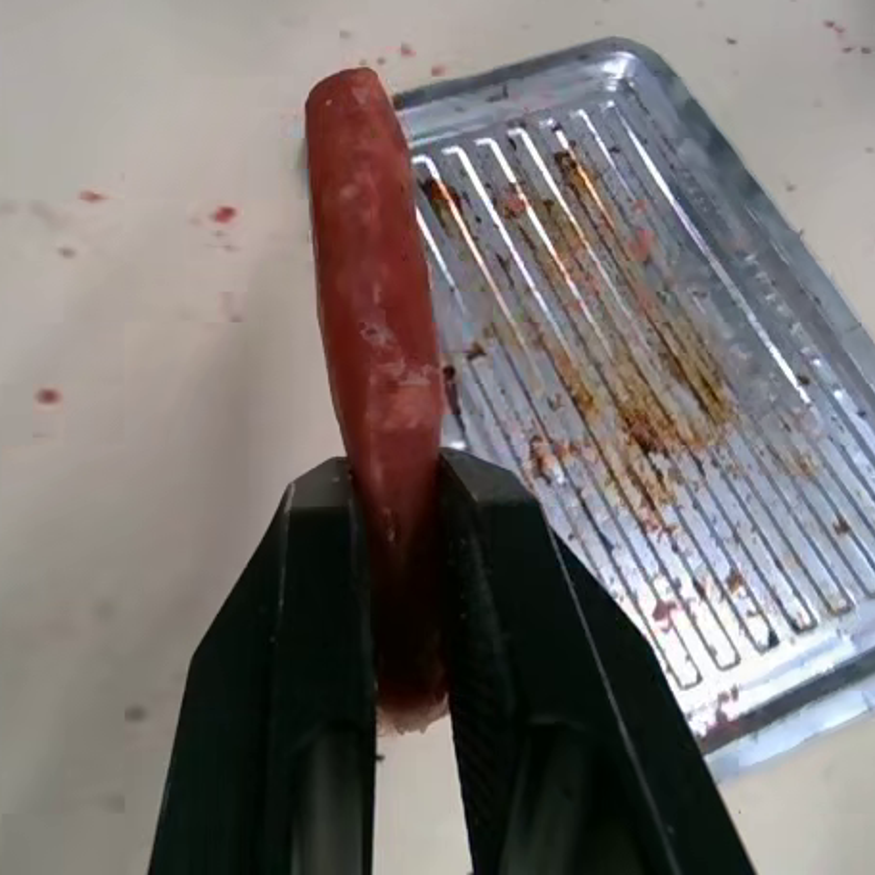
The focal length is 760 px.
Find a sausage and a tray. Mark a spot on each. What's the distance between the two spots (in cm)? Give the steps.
Sausage: at (377, 317), depth ≈ 9.4 cm
Tray: at (653, 355), depth ≈ 23.4 cm
Difference in the image plane ≈ 8.9 cm
Depth difference = 23.4 - 9.4 = 14.0 cm
Straight-line distance = √(difference in the image plane² + depth difference²) = √(8.9² + 14.0²) = 16.6 cm
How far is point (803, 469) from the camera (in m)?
0.222
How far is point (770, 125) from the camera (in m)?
0.273
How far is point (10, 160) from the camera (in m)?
0.251
